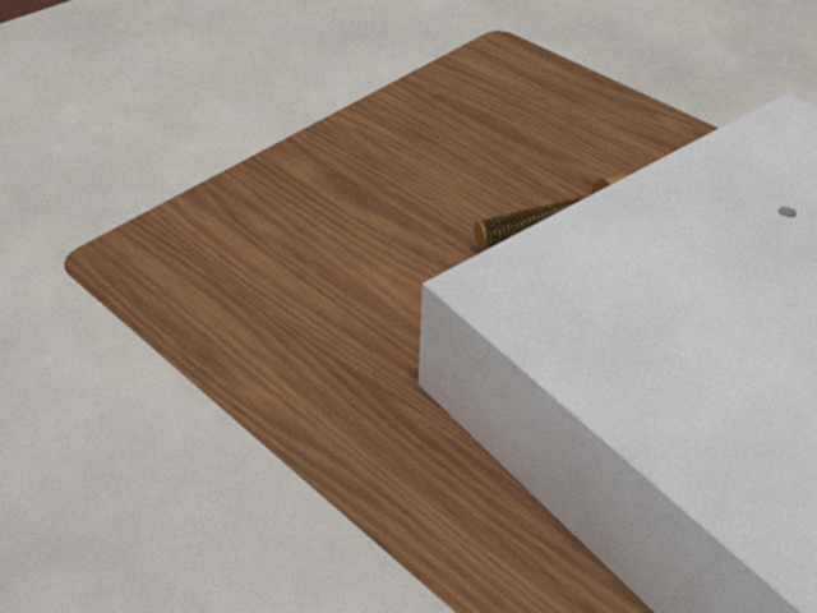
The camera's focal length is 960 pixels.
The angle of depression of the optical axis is 44 degrees.
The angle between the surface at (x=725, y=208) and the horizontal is 0 degrees.
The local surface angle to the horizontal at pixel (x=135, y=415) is 0 degrees.
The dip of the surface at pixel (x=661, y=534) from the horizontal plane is 90 degrees.
